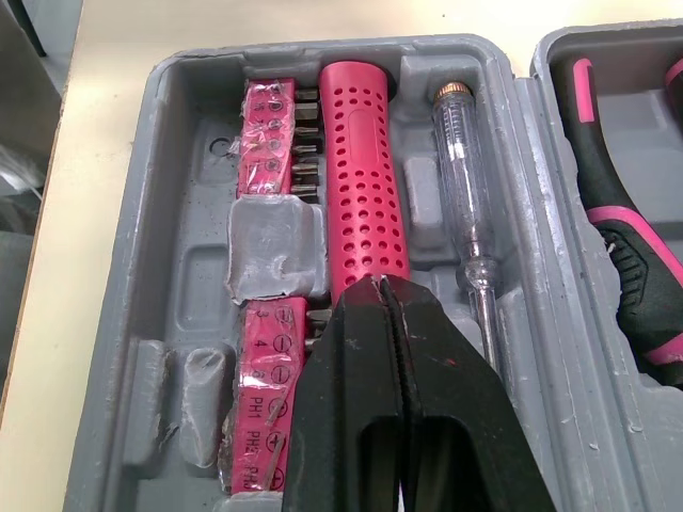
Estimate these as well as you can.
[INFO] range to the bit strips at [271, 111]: 138 mm.
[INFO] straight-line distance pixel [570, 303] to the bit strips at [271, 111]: 106 mm.
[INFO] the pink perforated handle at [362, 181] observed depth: 124 mm.
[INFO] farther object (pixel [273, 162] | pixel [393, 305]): Pixel [273, 162].
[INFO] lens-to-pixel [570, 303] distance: 107 mm.
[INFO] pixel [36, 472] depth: 116 mm.
